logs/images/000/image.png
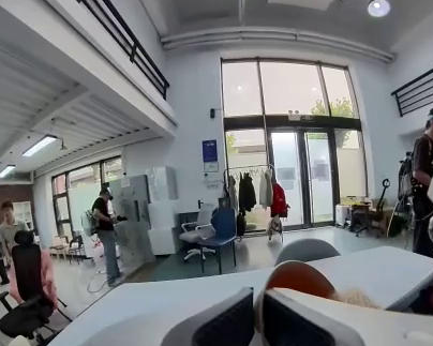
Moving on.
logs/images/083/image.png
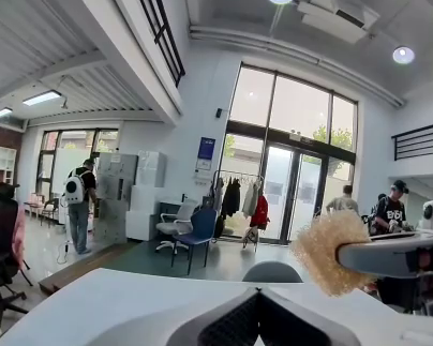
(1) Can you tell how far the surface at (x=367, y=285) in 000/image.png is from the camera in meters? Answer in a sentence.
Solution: Seen from the camera, the surface at (x=367, y=285) in 000/image.png lies at a depth of 0.24m.
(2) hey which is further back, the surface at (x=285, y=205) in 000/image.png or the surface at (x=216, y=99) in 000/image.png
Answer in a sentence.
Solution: Of the surface at (x=285, y=205) in 000/image.png and the surface at (x=216, y=99) in 000/image.png, the more distant from the viewpoint is the surface at (x=216, y=99) in 000/image.png.
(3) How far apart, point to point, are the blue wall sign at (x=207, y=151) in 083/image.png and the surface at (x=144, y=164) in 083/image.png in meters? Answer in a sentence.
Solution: The blue wall sign at (x=207, y=151) in 083/image.png and the surface at (x=144, y=164) in 083/image.png sit about 1.26m from each other.
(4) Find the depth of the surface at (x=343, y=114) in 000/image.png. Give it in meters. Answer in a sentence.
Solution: The surface at (x=343, y=114) in 000/image.png is at a depth of 3.42m.
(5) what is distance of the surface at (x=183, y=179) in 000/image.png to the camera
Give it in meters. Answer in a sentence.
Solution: Relative to the camera, the surface at (x=183, y=179) in 000/image.png sits at a depth of 3.47m.
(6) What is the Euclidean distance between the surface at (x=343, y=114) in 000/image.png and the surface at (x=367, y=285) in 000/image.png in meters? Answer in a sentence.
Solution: The distance of the surface at (x=343, y=114) in 000/image.png from the surface at (x=367, y=285) in 000/image.png is about 4.68m.
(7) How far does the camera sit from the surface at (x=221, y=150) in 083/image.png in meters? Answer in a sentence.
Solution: Judging by eye, the surface at (x=221, y=150) in 083/image.png is 3.48m from the camera.
